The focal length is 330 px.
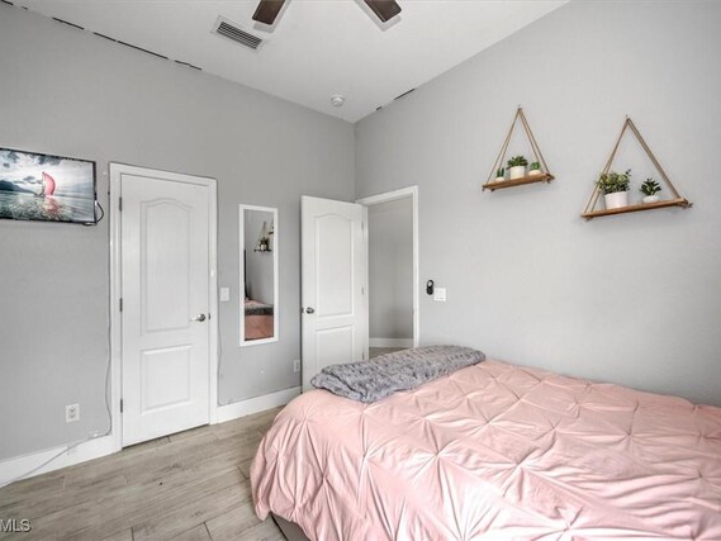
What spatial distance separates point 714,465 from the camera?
109 cm

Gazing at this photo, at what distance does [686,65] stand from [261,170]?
9.60 ft

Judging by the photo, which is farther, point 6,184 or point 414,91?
point 414,91

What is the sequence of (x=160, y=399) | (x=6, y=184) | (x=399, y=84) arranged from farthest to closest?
1. (x=399, y=84)
2. (x=160, y=399)
3. (x=6, y=184)

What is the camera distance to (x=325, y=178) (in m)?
3.55

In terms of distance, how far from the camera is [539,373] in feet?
6.83

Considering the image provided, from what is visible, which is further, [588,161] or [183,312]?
[183,312]

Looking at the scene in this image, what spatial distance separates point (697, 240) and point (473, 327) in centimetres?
137

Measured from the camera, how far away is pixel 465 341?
107 inches

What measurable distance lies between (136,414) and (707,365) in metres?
3.54

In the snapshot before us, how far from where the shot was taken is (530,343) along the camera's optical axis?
91.0 inches

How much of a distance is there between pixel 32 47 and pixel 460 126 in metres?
3.04

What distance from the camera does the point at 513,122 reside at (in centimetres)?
240

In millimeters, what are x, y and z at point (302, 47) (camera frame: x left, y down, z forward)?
(447, -1687, 2477)

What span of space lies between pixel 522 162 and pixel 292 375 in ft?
8.90

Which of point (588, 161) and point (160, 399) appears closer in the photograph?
point (588, 161)

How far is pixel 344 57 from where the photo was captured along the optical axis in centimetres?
261

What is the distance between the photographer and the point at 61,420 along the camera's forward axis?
2136 mm

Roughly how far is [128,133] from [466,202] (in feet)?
8.75

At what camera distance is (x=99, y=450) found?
2.26m

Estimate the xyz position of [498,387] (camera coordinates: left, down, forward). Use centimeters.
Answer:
(-74, 63, 181)

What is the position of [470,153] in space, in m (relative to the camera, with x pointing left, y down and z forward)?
(-0.88, -0.94, 2.68)

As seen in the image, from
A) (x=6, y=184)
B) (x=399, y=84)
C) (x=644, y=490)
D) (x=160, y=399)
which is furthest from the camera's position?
(x=399, y=84)
